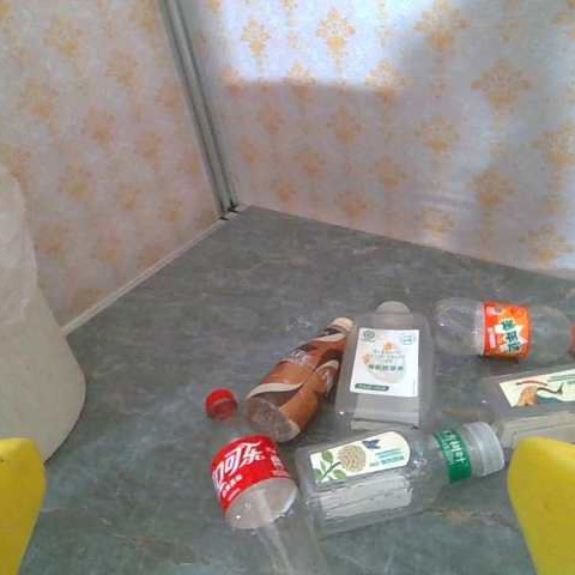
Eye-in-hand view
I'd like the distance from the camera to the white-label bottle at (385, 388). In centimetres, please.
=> 42.1
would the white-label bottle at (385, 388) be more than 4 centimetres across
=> yes
